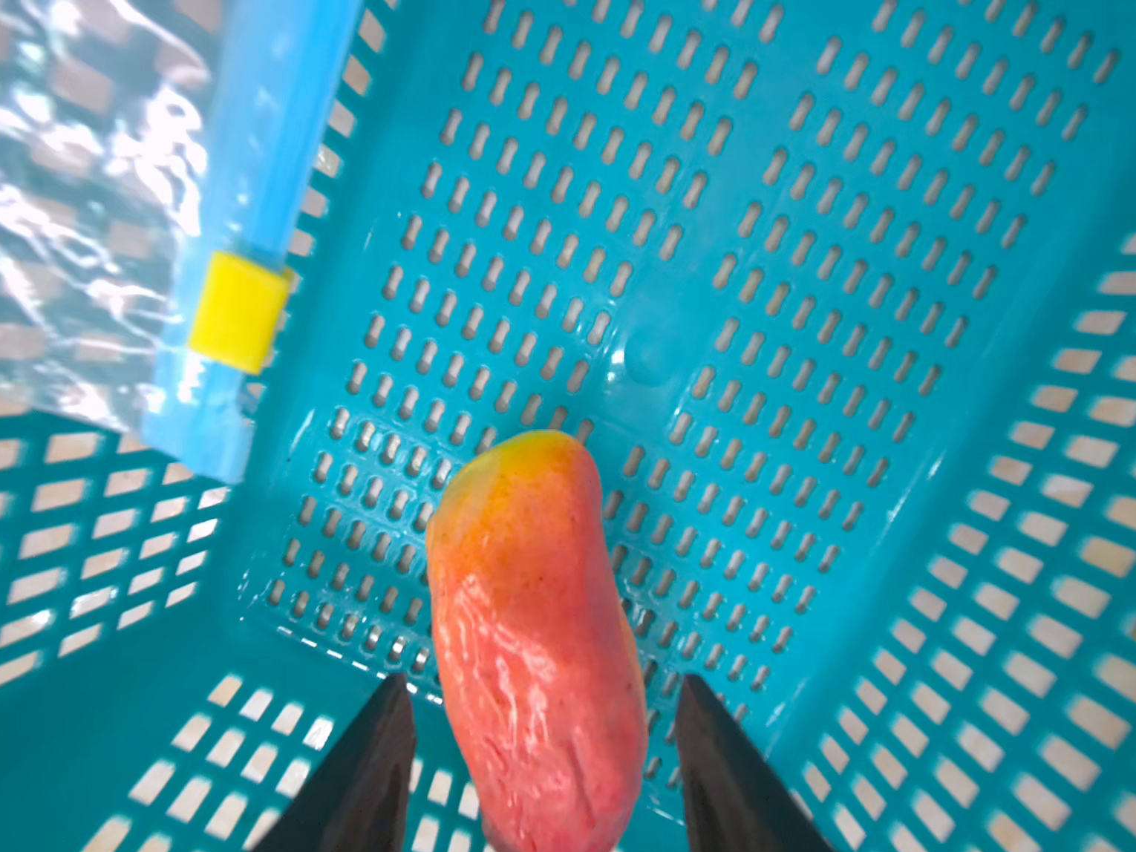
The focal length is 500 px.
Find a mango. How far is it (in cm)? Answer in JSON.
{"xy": [534, 644], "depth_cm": 11.7}
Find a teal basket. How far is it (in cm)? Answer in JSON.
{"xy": [866, 261], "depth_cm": 14.6}
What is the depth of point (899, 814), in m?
0.14
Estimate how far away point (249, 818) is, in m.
0.14
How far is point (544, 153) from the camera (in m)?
0.14
